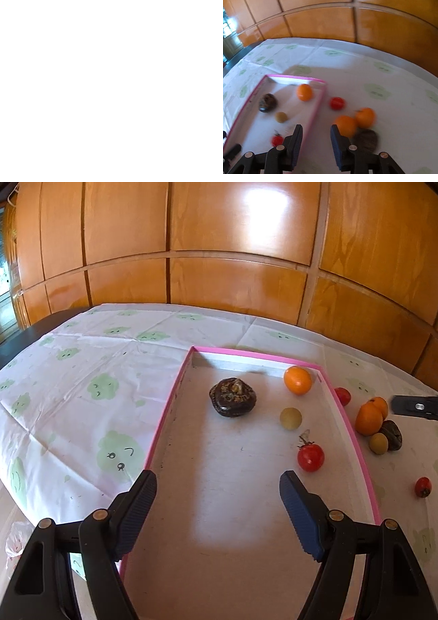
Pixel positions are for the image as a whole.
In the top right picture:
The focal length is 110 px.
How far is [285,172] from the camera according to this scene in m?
0.128

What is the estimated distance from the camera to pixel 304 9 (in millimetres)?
372

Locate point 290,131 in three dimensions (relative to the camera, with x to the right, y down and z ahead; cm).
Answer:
(-7.7, 8.5, 18.3)

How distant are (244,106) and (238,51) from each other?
429.5 cm

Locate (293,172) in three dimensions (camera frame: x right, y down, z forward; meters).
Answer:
(-0.059, 0.147, 0.132)

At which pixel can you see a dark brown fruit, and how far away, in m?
(267, 102), 0.202 m

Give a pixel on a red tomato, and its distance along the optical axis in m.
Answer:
[277, 140], 0.150 m

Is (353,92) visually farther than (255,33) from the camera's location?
No

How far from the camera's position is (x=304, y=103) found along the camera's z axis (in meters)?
0.221

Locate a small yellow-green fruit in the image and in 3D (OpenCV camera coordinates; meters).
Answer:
[281, 117], at (-0.098, 0.060, 0.190)

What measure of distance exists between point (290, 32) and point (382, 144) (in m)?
0.633

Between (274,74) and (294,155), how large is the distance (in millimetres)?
248

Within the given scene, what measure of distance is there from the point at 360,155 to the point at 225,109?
0.445 meters

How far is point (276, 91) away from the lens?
0.835 feet

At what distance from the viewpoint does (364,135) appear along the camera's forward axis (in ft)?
0.499

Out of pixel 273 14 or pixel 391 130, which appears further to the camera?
pixel 273 14

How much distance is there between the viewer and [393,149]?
145 millimetres

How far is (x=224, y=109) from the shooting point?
24.3 cm

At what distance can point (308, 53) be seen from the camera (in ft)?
1.179

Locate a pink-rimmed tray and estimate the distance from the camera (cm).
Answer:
[318, 102], 19.9 cm
